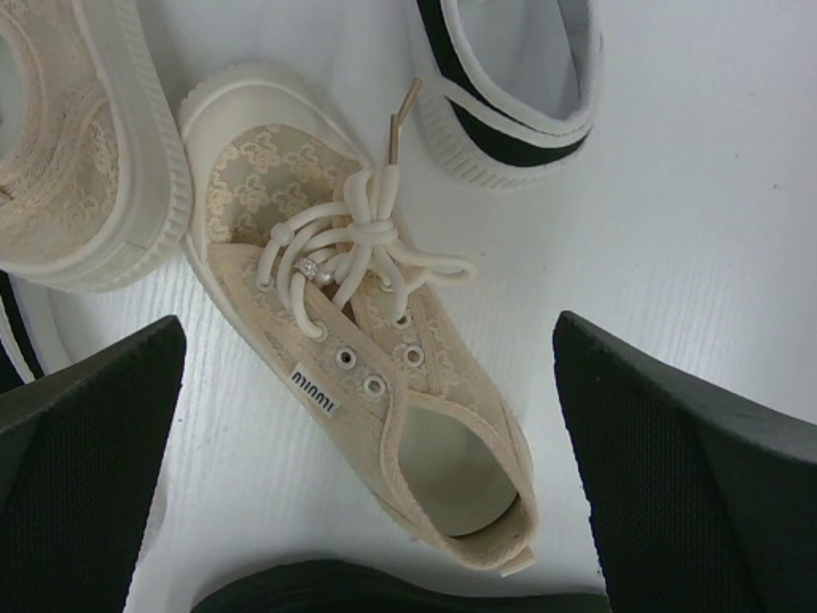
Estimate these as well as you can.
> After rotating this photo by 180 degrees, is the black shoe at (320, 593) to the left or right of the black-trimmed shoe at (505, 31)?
right
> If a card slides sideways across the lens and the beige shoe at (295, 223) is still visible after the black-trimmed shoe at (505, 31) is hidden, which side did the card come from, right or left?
right
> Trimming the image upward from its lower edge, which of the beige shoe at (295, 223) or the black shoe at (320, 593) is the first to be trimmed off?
the black shoe
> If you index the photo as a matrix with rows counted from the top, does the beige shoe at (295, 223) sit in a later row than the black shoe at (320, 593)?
no
